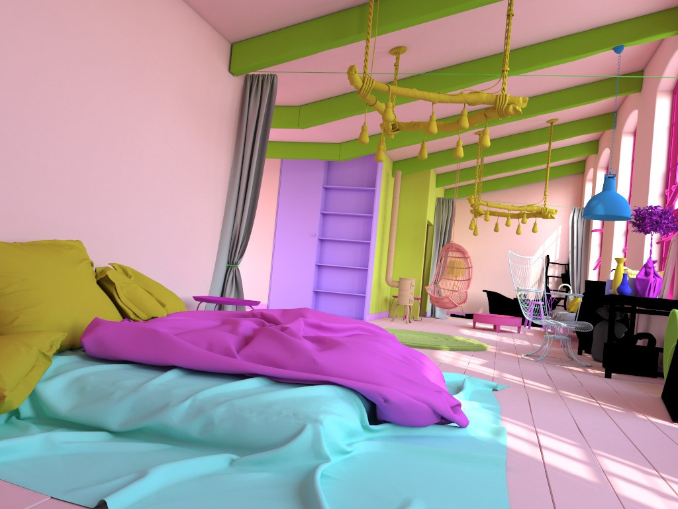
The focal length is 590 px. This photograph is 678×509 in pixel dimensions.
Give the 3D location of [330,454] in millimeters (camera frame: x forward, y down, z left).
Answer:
(2337, 770, 36)

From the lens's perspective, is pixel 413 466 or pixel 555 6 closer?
pixel 413 466

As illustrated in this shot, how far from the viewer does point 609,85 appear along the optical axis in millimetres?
8634

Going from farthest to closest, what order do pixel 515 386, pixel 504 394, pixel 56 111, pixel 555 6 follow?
pixel 555 6
pixel 515 386
pixel 504 394
pixel 56 111

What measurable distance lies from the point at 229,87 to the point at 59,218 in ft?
8.63

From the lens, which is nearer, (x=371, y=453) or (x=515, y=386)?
(x=371, y=453)

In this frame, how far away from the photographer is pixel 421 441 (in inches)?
110

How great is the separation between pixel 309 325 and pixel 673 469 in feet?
6.37

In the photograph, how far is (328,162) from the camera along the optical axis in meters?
10.8

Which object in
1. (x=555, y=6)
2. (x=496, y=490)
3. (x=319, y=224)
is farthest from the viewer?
(x=319, y=224)

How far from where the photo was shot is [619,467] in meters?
2.67

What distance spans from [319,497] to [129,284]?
7.29ft

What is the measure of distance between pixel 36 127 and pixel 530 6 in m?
4.89

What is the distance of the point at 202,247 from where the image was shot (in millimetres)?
5604

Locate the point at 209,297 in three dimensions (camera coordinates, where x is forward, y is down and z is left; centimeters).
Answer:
(538, 33, 119)

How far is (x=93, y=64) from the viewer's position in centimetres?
397

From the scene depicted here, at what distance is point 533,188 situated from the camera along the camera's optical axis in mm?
14830

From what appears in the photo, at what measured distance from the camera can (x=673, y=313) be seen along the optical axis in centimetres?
529

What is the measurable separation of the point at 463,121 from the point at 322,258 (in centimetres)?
579

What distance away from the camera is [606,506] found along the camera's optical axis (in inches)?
84.4

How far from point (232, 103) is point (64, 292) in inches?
134

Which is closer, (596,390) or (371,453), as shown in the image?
(371,453)

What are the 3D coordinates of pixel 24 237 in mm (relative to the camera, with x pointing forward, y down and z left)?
(3521, -142, 1884)
